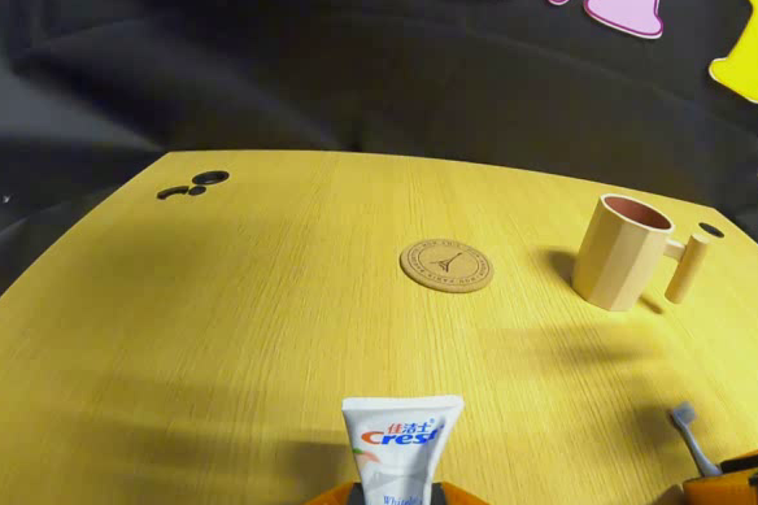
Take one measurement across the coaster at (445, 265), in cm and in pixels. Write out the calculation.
Real size ≈ 9.6 cm
Edges: (400, 266), (492, 266)
Apparent size = 492 − 400 = 92 px
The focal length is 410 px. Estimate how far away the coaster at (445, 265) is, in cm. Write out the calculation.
Distance = focal length × real size / apparent size = 410 × 9.6 / 92 = 42.8 cm
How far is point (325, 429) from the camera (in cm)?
24.6
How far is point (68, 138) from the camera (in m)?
0.461
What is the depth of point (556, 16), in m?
0.421
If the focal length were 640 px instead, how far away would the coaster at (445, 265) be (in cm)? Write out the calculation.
Distance = focal length × real size / apparent size = 640 × 9.6 / 92 = 66.8 cm
